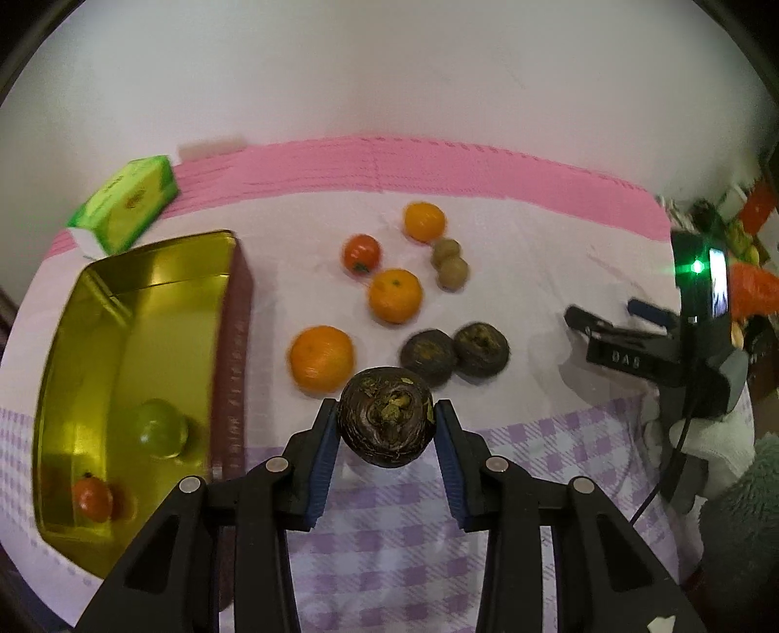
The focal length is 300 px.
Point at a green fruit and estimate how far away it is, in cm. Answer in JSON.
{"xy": [160, 425], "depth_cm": 12.7}
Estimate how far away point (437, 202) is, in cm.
29.2
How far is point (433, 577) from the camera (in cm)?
12.7
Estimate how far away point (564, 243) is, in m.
0.285
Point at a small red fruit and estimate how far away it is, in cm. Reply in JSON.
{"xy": [361, 255], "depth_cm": 21.4}
